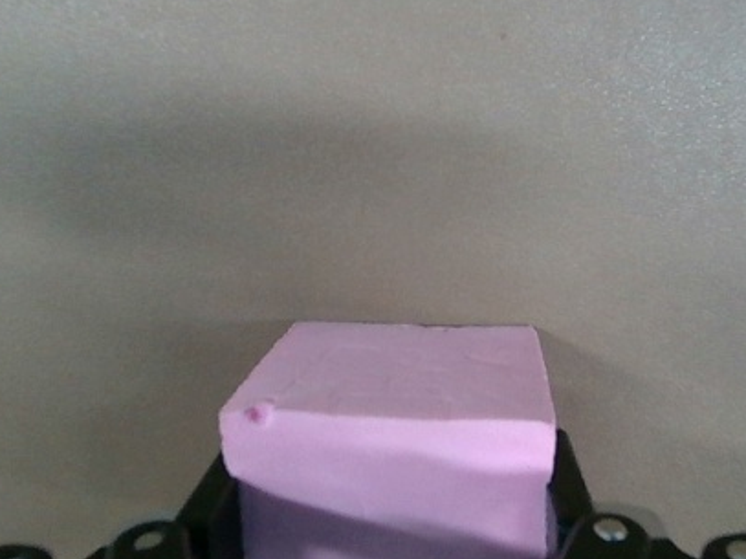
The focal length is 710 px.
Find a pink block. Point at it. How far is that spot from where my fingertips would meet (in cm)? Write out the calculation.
Where the fingertips would meet: at (399, 461), depth: about 16.4 cm
Pink block: at (391, 448), depth: about 12.9 cm
Ahead = object depth - fingertip depth = 12.9 - 16.4 = -3.5 cm
Right of the fingertips: about 0.1 cm
Down from the fingertips: about -1.5 cm
Distance = sqrt(ahead^2 + right^2 + down^2) = sqrt((-3.5)^2 + 0.1^2 + (-1.5)^2) = 3.8 cm
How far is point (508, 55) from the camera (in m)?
0.178
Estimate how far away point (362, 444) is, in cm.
12.9
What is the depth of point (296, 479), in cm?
13.1
